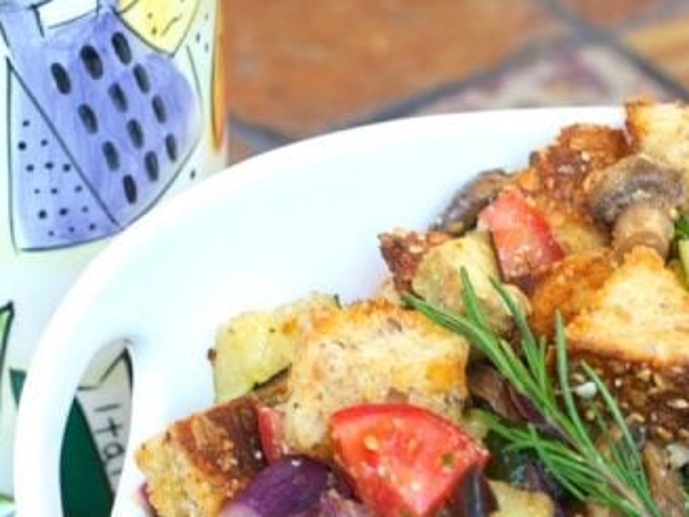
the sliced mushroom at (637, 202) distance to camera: 27.7 in
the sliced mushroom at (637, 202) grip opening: 0.9 in
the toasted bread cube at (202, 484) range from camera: 26.5 in
